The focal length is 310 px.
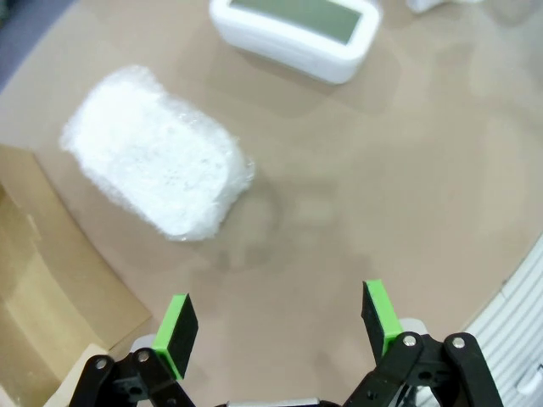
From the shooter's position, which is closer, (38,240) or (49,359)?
(38,240)

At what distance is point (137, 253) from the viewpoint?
27.0cm

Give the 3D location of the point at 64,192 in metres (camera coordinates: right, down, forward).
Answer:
(-0.223, -0.018, 0.275)

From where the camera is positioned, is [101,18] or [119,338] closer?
[119,338]

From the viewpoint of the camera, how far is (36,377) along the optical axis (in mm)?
241

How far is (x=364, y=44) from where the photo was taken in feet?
0.703

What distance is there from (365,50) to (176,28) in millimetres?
191

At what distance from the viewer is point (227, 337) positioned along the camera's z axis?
267 millimetres

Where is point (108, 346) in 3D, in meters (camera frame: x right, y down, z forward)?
(-0.120, 0.099, 0.185)

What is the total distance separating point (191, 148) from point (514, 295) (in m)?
0.514

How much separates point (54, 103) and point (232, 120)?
0.724ft

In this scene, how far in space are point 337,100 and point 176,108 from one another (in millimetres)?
139

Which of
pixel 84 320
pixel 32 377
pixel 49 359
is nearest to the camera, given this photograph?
pixel 84 320

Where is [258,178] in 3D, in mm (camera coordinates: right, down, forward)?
(-13, -26, 265)

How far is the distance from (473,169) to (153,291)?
0.328m

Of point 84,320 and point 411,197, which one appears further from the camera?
point 411,197

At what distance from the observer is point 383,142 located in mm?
259

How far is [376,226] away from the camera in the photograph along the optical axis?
0.261 meters

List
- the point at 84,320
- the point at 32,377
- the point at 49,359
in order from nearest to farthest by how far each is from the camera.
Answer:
the point at 84,320
the point at 32,377
the point at 49,359

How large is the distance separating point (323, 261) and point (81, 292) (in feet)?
0.673

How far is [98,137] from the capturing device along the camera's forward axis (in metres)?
0.201

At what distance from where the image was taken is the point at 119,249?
0.271 meters

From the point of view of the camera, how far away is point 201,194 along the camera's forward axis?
0.686 ft
